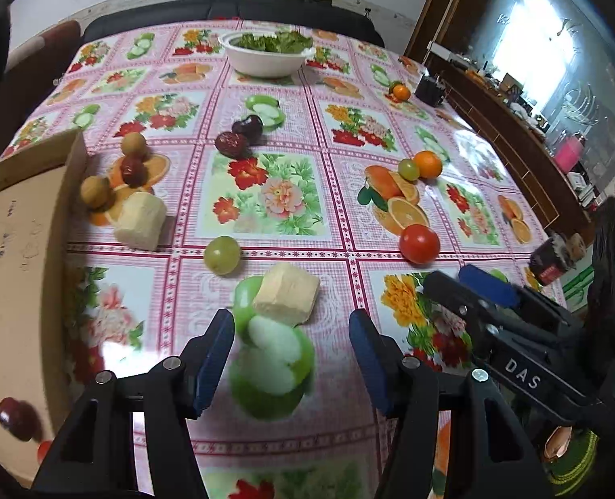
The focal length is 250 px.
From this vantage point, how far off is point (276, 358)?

Around 13.2 centimeters.

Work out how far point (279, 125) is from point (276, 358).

The distance is about 22.8 centimeters.

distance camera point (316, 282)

Looks like 13.9 centimeters.

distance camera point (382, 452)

Approximately 10.9 centimeters.

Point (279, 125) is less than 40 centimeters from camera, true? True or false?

true

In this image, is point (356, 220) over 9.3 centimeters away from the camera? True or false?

true

